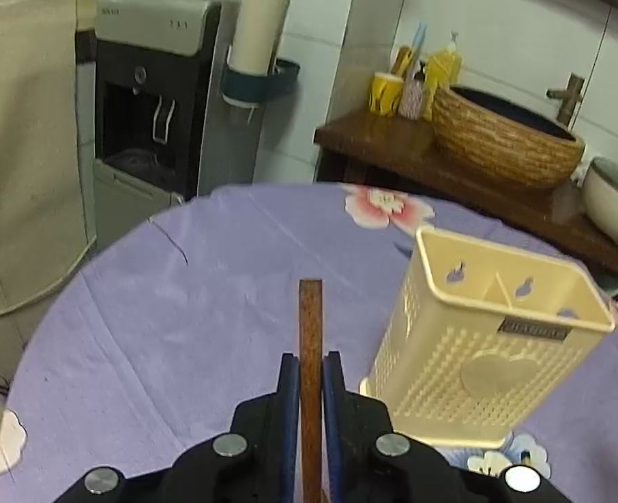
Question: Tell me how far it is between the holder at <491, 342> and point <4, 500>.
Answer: 34.2 cm

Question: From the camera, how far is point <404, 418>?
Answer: 29.1 cm

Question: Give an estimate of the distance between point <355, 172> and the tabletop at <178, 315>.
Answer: 65.1 cm

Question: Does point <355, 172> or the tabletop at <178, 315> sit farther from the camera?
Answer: point <355, 172>

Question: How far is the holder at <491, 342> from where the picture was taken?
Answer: 23.1 cm

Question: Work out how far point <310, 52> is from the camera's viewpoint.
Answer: 88.8 cm

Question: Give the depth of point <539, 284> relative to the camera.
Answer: 28.6 cm

